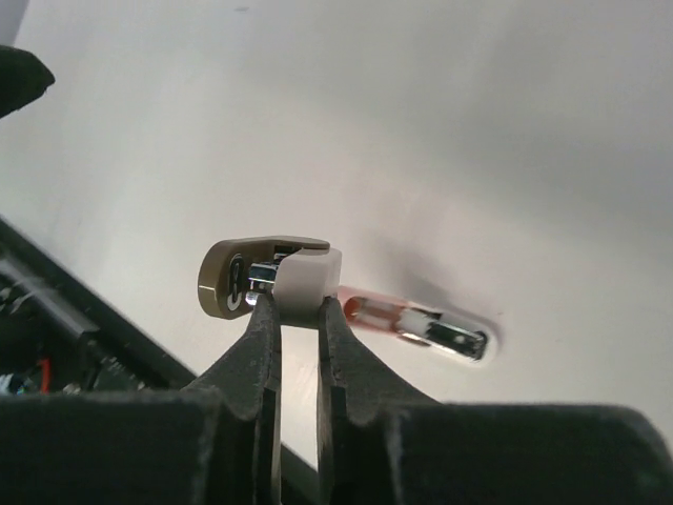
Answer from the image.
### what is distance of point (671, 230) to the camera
About 25.9 centimeters.

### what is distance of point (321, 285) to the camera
About 13.8 centimeters.

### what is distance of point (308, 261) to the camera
About 14.3 centimeters.

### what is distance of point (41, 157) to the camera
About 48.4 centimeters.

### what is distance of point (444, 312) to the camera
About 30.0 centimeters.

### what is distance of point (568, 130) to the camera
About 28.3 centimeters.

